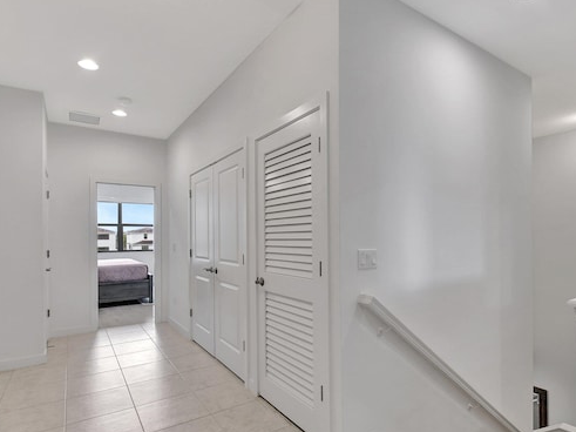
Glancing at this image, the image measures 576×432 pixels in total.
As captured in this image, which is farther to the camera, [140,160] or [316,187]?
[140,160]

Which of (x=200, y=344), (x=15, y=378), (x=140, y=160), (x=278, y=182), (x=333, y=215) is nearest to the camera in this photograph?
(x=333, y=215)

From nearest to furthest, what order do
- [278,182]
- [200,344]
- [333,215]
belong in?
[333,215] → [278,182] → [200,344]

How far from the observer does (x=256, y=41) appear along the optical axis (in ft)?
8.85

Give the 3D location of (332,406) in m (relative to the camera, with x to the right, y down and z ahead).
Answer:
(0.26, 1.11, 1.90)

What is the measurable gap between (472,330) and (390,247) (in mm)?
1186

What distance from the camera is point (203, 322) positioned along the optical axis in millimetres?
3805

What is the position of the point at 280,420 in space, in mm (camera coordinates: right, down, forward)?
(-48, 1444, 2318)

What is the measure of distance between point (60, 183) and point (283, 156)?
3.69 meters

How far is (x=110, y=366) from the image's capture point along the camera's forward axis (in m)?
3.37

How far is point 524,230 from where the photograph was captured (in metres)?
3.10

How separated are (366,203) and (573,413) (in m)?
5.13

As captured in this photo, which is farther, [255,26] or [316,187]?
[255,26]

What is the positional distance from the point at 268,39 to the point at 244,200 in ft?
4.16

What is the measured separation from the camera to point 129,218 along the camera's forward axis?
9.31 m

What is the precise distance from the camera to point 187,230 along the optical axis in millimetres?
4341

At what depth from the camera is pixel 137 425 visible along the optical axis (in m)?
2.28

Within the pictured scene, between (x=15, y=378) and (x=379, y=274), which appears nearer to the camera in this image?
(x=379, y=274)

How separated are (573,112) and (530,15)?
8.35 ft

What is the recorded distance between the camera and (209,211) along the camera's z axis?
3651 millimetres

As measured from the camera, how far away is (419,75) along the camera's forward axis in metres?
2.33

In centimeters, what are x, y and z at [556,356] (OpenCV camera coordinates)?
(391, 204, 476)

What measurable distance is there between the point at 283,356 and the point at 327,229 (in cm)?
106
